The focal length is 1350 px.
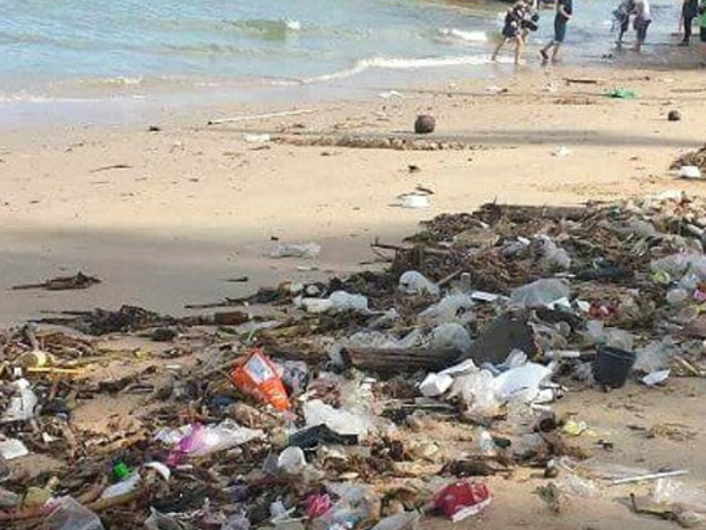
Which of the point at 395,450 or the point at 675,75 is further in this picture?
the point at 675,75

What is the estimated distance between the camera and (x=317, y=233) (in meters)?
8.81

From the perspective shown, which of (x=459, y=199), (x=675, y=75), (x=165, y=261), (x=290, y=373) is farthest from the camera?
(x=675, y=75)

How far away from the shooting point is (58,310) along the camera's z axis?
7123mm

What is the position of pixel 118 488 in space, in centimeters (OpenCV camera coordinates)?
(-79, 75, 453)

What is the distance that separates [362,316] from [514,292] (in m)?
0.77

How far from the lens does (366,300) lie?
6802 millimetres

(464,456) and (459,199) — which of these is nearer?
(464,456)

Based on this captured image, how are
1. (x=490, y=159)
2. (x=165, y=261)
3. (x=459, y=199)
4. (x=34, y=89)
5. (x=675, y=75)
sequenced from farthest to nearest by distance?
(x=675, y=75)
(x=34, y=89)
(x=490, y=159)
(x=459, y=199)
(x=165, y=261)

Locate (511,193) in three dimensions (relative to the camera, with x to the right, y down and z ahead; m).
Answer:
(1.21, -0.55, 10.35)

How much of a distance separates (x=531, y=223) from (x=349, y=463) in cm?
440

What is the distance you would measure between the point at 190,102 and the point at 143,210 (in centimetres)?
734

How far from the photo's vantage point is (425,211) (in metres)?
9.59

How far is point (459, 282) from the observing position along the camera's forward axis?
710cm

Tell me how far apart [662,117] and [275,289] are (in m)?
9.08

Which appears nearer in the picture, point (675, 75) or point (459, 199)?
point (459, 199)

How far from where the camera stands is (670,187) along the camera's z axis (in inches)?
407

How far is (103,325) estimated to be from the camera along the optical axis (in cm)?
672

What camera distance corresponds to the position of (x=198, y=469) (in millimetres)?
4704

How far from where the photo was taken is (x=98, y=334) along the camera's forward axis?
662 cm

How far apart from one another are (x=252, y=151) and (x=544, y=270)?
5.53 meters

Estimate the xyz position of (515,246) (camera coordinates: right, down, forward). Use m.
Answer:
(0.93, -0.11, 7.80)

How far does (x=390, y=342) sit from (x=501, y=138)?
810cm
